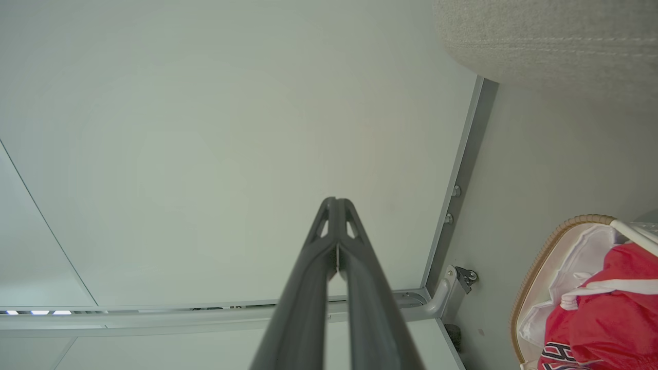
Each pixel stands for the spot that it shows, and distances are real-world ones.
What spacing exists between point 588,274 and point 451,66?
482 mm

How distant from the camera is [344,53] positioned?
55.9 cm

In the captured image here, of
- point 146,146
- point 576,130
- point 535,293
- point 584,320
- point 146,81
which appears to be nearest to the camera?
point 584,320

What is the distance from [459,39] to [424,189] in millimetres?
518

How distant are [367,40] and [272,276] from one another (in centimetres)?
74.1

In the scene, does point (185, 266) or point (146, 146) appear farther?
point (185, 266)

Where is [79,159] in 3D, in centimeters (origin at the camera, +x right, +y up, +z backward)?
(-61.4, 6.2, -59.7)

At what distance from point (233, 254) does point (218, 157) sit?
32.1 centimetres

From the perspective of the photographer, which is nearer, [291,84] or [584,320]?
[584,320]

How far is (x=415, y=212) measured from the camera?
0.777 m

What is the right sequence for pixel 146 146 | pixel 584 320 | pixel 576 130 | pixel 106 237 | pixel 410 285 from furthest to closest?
pixel 410 285 > pixel 106 237 > pixel 146 146 > pixel 576 130 > pixel 584 320

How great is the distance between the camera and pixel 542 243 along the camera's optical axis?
0.516 meters

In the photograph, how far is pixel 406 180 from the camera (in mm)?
720

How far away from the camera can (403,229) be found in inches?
31.66

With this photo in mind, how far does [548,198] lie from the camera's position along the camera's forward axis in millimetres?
500

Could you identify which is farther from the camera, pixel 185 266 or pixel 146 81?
pixel 185 266

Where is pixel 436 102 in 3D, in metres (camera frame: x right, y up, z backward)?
(0.269, 0.206, -0.623)

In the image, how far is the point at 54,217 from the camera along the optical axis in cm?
65.3

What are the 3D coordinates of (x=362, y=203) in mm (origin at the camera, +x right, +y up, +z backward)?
(100, -55, -744)

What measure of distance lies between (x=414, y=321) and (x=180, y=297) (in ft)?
2.576

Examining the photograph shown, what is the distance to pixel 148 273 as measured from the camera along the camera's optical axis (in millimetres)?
787

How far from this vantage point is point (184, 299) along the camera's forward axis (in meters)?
0.861

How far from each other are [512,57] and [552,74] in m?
0.039
